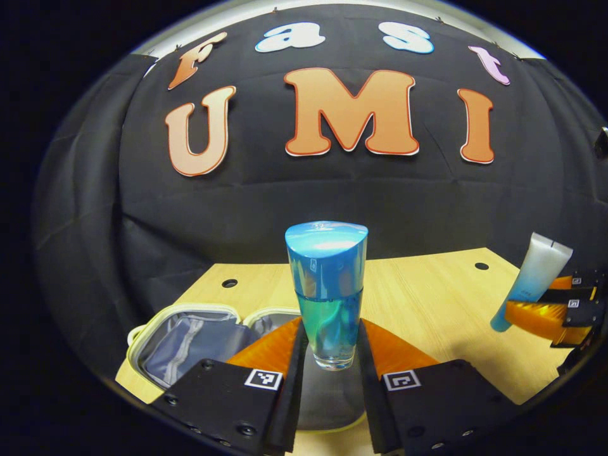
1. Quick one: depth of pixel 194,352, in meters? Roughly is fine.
It's roughly 0.29 m from the lens.
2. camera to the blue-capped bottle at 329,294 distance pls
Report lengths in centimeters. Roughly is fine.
About 9 cm from the camera.
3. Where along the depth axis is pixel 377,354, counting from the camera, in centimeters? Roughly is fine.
It's roughly 8 cm from the lens.
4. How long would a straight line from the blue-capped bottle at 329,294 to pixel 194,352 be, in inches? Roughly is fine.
It's about 16 in.
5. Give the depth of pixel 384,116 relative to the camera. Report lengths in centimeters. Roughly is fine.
46 cm, roughly.
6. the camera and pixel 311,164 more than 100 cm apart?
No
